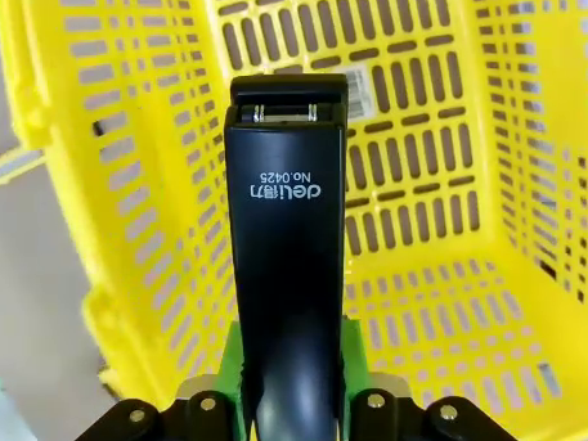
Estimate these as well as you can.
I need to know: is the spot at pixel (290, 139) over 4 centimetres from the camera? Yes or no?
Yes
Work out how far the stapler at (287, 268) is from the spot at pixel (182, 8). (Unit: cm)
24.1 centimetres
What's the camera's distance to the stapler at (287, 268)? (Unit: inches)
4.2 inches
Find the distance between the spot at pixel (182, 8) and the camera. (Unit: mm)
280 millimetres
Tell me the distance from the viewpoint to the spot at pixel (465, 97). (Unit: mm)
317 millimetres
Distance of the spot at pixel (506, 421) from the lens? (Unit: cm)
21.8 centimetres
